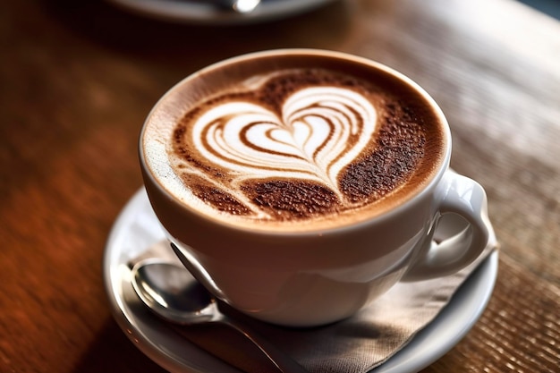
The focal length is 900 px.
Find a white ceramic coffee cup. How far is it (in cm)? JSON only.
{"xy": [322, 254], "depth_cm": 28.9}
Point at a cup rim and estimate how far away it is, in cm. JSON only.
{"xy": [307, 231], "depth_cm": 28.6}
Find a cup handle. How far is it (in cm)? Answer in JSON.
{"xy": [458, 242], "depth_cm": 33.1}
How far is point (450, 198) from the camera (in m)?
0.311
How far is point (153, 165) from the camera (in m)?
0.319
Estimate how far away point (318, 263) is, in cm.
29.0
